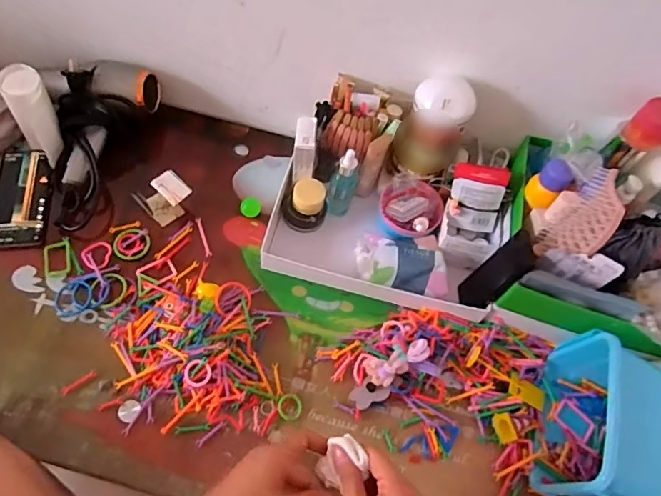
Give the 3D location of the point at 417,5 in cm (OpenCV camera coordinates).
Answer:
(10.3, -29.0, 60.6)

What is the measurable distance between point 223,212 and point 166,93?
0.706ft

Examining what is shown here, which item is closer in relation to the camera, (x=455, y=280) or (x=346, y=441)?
(x=346, y=441)

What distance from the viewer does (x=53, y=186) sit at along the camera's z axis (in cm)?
68.4

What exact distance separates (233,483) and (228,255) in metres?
0.333

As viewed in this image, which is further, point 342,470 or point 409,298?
point 409,298

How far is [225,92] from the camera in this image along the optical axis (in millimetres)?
766

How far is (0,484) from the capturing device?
0.470 metres

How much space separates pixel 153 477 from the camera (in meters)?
0.560

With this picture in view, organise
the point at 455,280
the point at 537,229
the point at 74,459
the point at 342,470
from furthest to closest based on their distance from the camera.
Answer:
the point at 455,280, the point at 537,229, the point at 74,459, the point at 342,470

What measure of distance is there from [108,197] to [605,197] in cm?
64.8

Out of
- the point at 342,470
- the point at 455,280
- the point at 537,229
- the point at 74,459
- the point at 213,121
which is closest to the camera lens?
the point at 342,470

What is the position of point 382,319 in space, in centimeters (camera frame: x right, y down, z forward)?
(6.7, 9.2, 66.5)

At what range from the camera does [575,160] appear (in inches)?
23.90

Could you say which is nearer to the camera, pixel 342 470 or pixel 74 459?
pixel 342 470

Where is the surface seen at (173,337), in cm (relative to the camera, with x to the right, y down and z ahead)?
(-18.7, 10.6, 59.7)

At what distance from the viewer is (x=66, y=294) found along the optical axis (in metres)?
0.629

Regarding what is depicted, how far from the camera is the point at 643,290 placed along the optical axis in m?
0.597

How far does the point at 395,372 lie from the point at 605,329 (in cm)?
23.7

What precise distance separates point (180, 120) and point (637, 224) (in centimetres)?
66.0

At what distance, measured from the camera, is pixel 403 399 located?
0.629 metres

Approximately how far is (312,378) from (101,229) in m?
0.351

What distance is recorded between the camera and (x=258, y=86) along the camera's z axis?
73.3 cm
